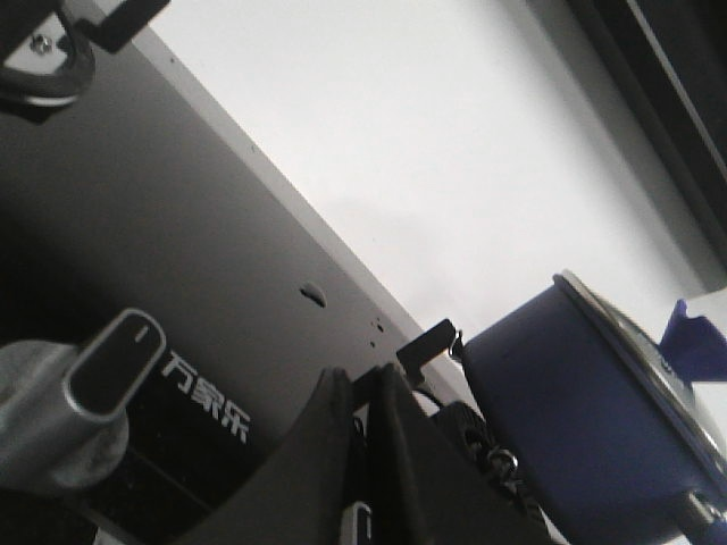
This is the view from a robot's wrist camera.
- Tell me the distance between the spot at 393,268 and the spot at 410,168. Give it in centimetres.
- 11 centimetres
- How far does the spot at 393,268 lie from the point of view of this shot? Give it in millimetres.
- 611 millimetres
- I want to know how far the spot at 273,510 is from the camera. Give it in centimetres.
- 7 centimetres
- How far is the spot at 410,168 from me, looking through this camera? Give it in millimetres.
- 569 millimetres
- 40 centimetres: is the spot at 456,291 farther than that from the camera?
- yes
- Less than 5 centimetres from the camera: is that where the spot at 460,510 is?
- no
